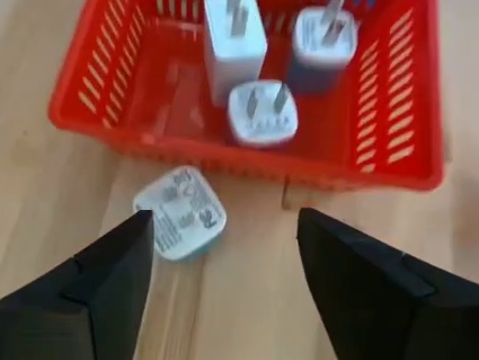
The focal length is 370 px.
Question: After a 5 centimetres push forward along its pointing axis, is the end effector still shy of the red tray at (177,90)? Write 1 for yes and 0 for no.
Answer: 1

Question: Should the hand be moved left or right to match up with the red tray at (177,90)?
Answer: Left

